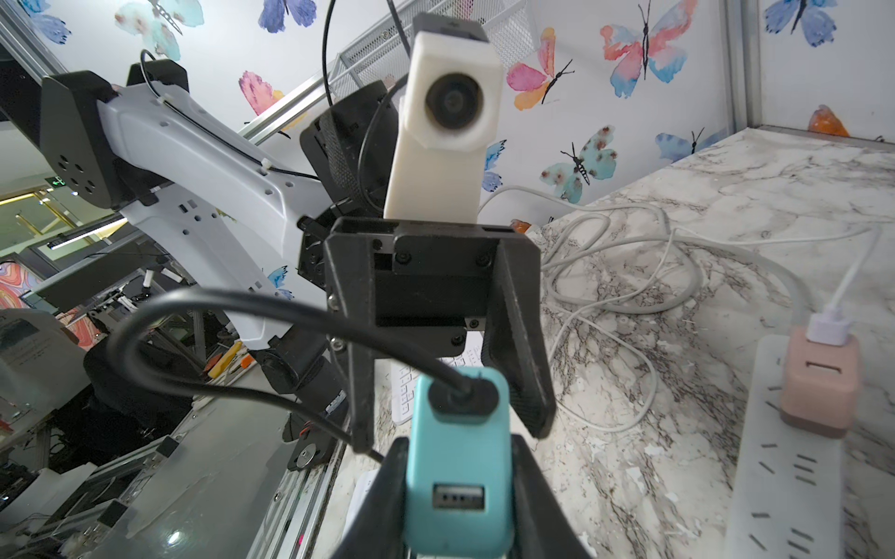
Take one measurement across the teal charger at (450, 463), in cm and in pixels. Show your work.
Physical span ~ 2.4 cm
Edges: (407, 463), (511, 463)
Apparent span = 511 - 407 = 104 px
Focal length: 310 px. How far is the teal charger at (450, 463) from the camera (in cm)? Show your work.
Depth = focal length * physical span / apparent span = 310 * 2.4 / 104 = 7.2 cm
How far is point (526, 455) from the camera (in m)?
0.083
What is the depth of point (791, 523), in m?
0.166
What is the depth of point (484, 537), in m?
0.066
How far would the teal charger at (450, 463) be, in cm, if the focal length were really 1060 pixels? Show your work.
Depth = focal length * physical span / apparent span = 1060 * 2.4 / 104 = 24.5 cm
